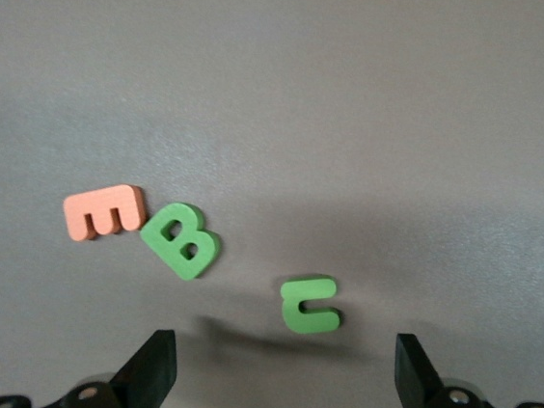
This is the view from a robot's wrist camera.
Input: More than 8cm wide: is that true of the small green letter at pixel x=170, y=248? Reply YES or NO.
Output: NO.
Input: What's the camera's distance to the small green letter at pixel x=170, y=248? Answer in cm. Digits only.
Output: 16.3
